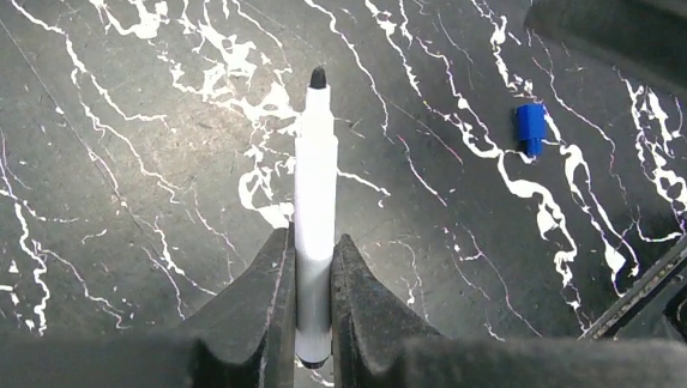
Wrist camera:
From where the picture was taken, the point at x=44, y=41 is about ten inches away.
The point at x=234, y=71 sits twelve inches from the camera.
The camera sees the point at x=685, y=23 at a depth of six inches.
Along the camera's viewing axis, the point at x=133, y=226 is eleven inches out.
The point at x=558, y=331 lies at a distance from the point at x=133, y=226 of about eleven inches.
